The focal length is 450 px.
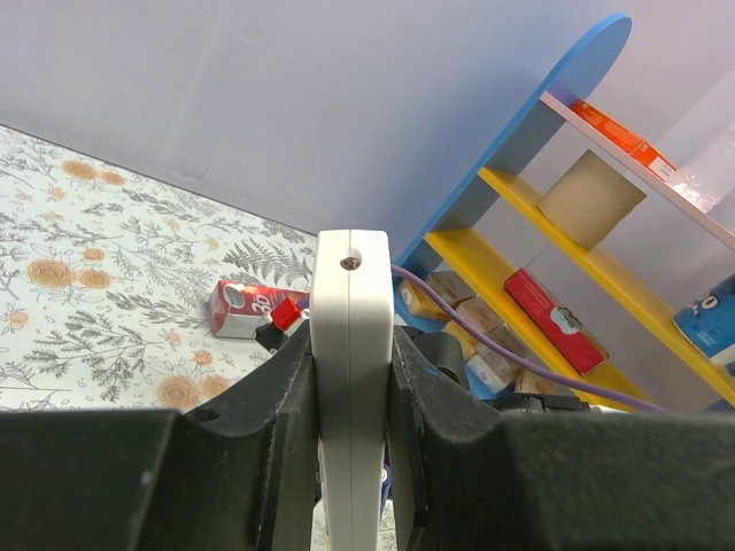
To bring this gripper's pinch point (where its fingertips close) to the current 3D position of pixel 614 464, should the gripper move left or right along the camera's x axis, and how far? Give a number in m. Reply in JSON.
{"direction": "right", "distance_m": 0.020}

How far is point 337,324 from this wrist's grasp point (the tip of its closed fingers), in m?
0.050

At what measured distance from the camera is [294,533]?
0.077 m

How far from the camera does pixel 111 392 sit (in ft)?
1.325

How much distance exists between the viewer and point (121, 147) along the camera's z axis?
659 mm

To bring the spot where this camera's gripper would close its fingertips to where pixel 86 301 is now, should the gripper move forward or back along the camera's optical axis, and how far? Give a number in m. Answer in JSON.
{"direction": "forward", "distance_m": 0.306}

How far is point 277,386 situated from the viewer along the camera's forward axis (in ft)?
0.297

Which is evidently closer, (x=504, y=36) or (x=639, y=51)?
(x=504, y=36)

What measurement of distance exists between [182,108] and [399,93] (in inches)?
12.95

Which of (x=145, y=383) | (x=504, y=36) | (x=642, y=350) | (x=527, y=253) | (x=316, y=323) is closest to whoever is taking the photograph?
(x=316, y=323)

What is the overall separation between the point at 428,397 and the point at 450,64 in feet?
2.378

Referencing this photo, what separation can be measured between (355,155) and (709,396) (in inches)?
27.64

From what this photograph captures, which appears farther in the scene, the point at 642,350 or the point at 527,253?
the point at 527,253

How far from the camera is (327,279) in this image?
10.6 cm

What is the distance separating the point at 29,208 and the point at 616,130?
765mm

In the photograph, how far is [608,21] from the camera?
0.573 m

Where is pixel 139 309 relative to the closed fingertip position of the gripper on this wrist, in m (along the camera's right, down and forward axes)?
(-0.237, 0.014, 0.338)

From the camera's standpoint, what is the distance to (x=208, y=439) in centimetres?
3.9

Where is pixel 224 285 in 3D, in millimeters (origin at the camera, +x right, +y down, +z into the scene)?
(-158, 7, 531)

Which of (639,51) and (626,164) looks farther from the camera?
(639,51)

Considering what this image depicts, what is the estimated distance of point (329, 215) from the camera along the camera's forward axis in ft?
2.758

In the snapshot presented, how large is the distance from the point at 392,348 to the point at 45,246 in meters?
0.504

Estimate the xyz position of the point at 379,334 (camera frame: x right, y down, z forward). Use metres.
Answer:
(0.005, 0.012, 0.102)

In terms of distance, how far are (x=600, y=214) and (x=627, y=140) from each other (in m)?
0.106

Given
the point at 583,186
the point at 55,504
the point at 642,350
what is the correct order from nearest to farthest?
the point at 55,504
the point at 583,186
the point at 642,350

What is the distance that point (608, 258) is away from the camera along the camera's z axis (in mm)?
709

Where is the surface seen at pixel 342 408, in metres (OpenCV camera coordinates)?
(-0.004, 0.033, 0.115)
